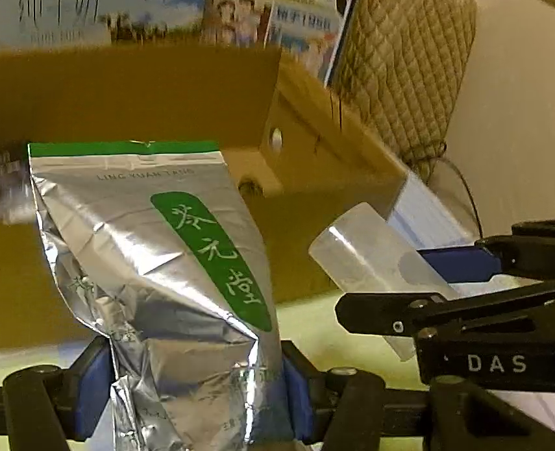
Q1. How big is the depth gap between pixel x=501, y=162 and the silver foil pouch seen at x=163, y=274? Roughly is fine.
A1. 84 cm

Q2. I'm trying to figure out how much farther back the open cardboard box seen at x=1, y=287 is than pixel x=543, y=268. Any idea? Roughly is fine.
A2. 3 cm

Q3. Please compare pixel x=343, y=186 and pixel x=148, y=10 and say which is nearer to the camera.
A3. Pixel x=343, y=186

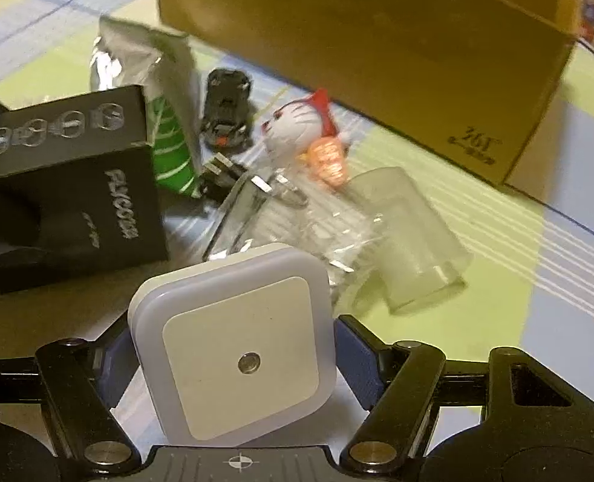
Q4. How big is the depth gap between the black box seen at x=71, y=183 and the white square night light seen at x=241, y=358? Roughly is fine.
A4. 4 cm

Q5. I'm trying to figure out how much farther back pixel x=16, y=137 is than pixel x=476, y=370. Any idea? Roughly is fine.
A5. 7 cm

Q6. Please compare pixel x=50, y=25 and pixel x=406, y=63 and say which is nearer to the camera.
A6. Pixel x=406, y=63

